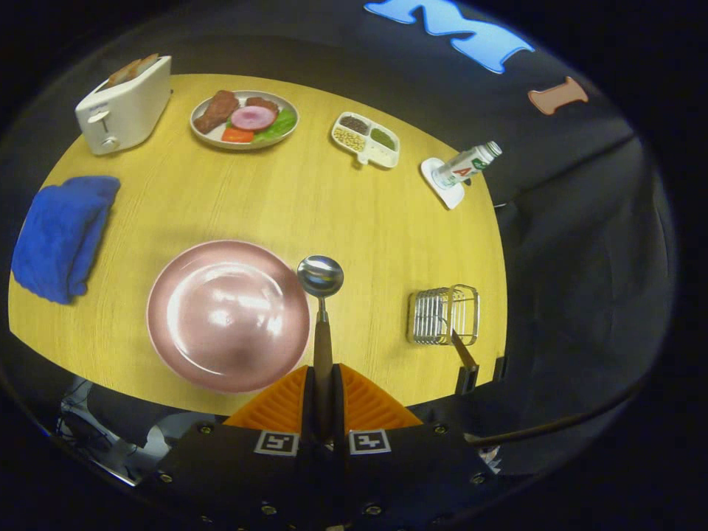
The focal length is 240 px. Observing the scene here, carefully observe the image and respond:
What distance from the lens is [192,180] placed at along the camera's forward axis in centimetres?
27.9

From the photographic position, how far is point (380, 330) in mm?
368

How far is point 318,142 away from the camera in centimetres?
41.4

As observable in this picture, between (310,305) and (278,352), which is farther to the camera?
(310,305)

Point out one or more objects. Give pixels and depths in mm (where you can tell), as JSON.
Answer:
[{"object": "pink plate", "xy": [228, 315], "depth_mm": 262}, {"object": "wire cutlery holder", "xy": [443, 315]}, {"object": "spoon", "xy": [321, 310]}, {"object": "toaster", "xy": [123, 112]}, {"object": "blue cloth", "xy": [63, 234]}, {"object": "round wooden table", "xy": [290, 207], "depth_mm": 350}]

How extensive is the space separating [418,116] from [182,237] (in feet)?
2.331

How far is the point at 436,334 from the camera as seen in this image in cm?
35.8

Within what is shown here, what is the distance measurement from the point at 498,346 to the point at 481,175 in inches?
27.29

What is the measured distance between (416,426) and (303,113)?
1.964 ft

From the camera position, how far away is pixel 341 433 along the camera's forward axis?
70mm

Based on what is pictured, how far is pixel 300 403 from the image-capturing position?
0.297 feet

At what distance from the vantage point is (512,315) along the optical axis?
2.530ft

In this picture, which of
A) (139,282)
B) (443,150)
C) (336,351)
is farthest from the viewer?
(443,150)

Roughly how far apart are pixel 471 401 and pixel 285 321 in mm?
1407

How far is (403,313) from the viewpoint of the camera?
1.309 feet

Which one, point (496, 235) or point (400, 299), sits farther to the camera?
point (496, 235)

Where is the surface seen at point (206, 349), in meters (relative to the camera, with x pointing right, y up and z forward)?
(-0.179, -0.121, 0.234)

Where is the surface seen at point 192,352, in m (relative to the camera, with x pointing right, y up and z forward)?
(-0.196, -0.125, 0.223)
